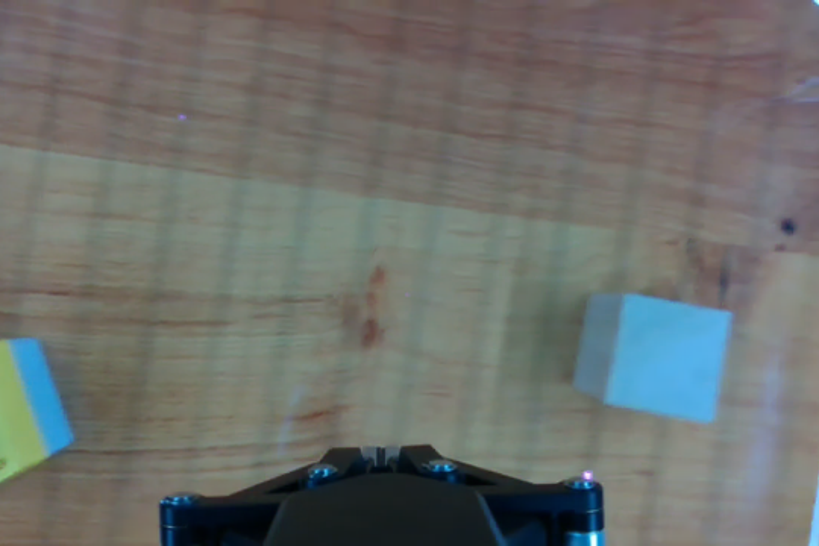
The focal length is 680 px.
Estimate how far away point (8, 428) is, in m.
0.35
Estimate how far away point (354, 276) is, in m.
0.42
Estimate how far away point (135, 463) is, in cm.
41.5
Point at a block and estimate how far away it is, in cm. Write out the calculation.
Pixel: (655, 340)
Endpoints: (580, 342), (723, 368)
Span in pixels = sqrt((723 - 580)^2 + (368 - 342)^2) = 145 px
Actual span: about 7.9 cm
Distance from the camera = focal length * actual span / span in pixels = 680 * 7.9 / 145 = 37.0 cm
